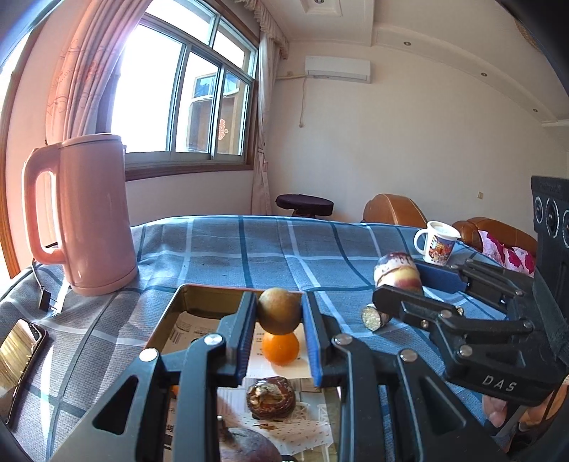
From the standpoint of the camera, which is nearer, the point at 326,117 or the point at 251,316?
the point at 251,316

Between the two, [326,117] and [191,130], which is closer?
[191,130]

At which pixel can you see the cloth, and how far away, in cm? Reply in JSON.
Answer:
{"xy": [249, 256], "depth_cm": 39.3}

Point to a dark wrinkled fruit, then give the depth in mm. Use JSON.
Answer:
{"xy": [270, 397], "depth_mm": 134}

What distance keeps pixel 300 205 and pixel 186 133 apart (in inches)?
48.73

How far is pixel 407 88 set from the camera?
5.836ft

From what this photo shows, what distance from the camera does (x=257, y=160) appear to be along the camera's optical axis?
2338mm

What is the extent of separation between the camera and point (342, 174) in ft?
7.872

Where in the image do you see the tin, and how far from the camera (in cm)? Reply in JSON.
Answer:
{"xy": [167, 320], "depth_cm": 18.4}

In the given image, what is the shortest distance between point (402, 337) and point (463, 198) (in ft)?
9.444

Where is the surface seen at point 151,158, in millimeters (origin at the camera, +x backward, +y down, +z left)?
(-1087, -517, 770)

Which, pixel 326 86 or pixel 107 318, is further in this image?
pixel 326 86

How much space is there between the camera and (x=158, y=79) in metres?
0.931

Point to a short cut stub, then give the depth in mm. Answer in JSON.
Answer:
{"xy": [373, 317], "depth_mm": 241}

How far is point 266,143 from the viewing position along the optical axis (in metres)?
2.434

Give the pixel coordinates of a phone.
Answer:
(18,352)

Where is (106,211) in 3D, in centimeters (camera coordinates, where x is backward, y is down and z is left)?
(-24.0, -4.6, 24.7)

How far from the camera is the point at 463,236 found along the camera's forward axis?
1.842m

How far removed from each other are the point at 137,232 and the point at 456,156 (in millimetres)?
3068

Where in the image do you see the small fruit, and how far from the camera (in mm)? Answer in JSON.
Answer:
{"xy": [278, 310], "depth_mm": 113}

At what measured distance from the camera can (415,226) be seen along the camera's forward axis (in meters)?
1.232

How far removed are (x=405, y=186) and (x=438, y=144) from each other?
28.88 inches

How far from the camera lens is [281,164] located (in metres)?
2.563
